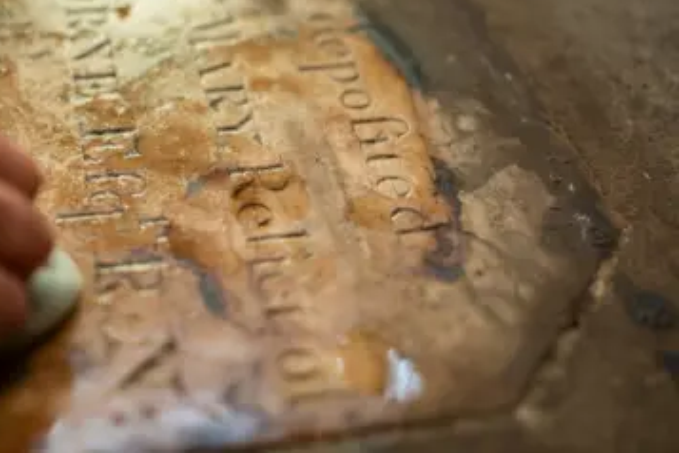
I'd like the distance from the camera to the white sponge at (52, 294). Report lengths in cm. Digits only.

57.0

